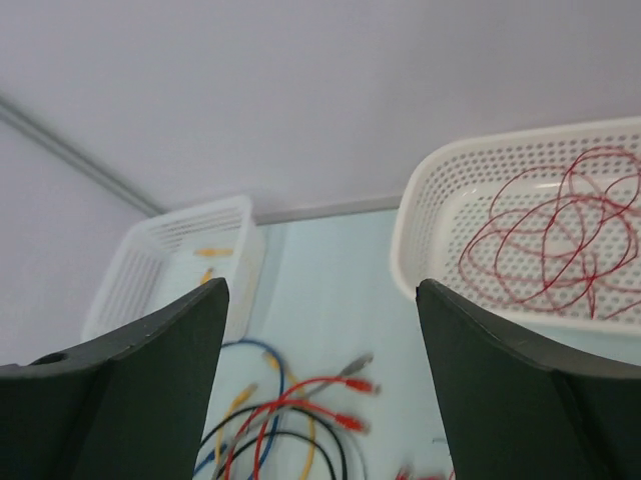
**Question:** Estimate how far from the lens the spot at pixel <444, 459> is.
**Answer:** approx. 0.423 m

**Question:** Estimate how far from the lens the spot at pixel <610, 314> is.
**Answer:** approx. 0.407 m

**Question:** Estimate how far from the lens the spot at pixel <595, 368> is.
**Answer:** approx. 0.066 m

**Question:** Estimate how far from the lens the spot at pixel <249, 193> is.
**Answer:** approx. 0.746 m

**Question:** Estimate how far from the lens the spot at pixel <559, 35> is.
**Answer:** approx. 0.376 m

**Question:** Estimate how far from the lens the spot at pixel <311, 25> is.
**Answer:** approx. 0.420 m

